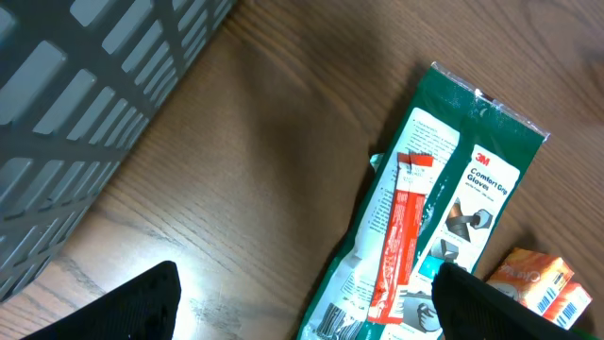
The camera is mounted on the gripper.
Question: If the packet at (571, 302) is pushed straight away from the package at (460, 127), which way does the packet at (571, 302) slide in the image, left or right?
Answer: right

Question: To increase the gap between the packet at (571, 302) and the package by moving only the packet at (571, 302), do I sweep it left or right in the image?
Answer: right

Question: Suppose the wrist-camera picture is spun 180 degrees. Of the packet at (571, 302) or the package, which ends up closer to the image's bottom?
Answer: the package

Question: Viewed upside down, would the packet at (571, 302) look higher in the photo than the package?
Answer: yes

